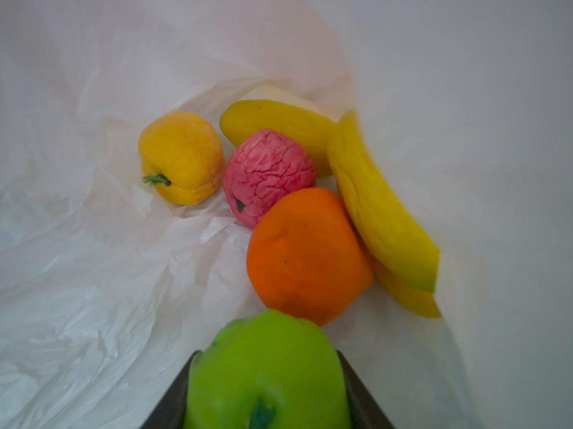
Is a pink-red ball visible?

yes

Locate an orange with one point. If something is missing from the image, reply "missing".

(305, 256)

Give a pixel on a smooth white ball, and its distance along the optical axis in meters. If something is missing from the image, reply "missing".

missing

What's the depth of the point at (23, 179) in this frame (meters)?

0.201 metres

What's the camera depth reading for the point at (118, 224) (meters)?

0.187 metres

